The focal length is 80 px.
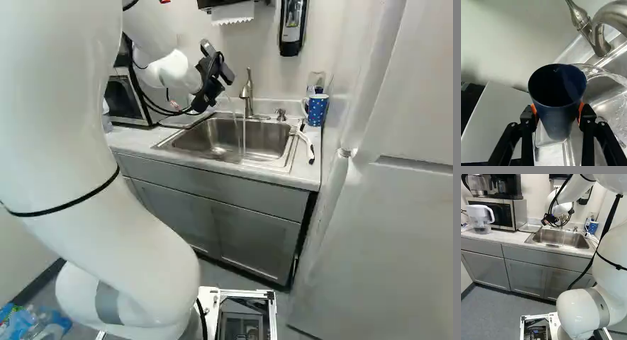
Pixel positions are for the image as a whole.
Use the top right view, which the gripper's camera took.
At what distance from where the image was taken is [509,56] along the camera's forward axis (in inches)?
17.93

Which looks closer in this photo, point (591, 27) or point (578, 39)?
point (591, 27)

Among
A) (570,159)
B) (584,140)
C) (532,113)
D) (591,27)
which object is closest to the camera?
(584,140)

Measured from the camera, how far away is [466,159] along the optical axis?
283 millimetres

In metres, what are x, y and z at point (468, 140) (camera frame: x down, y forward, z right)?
(0.203, 0.315, -0.263)

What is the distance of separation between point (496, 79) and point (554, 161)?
0.548 metres

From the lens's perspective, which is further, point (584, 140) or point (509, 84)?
point (509, 84)

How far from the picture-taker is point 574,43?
1.215 ft

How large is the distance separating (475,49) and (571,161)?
0.614 m

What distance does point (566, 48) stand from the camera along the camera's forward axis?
1.312ft

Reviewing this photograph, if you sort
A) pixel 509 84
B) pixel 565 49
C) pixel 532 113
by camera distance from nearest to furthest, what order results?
1. pixel 532 113
2. pixel 565 49
3. pixel 509 84

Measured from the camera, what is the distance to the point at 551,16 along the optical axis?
1.057ft

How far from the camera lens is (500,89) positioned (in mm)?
492

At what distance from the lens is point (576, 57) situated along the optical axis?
41.2 centimetres

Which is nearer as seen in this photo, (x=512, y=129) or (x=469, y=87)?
(x=512, y=129)

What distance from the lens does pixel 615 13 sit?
0.104 metres

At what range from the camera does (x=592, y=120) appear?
0.111 metres

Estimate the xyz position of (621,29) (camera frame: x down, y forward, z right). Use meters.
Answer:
(-0.077, 0.101, 0.109)

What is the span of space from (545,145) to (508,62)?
46.1 centimetres

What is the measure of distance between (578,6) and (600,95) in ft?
1.336

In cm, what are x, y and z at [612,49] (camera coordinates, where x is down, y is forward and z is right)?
(-12.5, 27.1, 25.3)

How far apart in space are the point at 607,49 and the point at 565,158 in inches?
16.88

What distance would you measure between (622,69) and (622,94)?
0.142m
